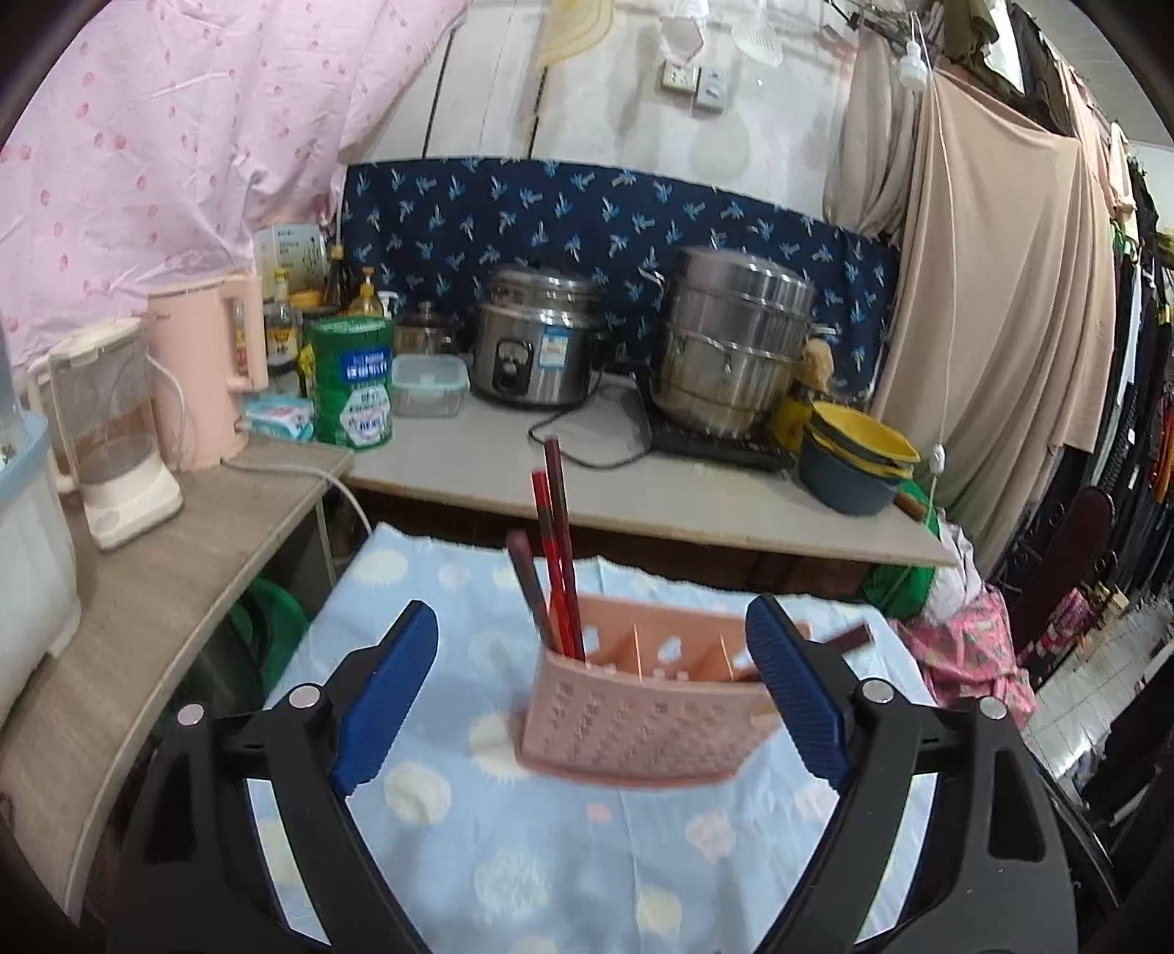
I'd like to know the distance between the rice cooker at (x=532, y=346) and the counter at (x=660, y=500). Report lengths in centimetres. 36 cm
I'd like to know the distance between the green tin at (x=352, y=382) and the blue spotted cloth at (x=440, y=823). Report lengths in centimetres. 53 cm
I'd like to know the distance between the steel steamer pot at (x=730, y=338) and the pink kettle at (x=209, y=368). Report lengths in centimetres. 76 cm
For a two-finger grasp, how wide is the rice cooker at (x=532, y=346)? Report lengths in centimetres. 22 cm
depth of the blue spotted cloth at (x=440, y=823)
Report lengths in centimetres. 23 cm
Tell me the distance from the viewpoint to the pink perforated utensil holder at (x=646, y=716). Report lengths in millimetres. 239 mm
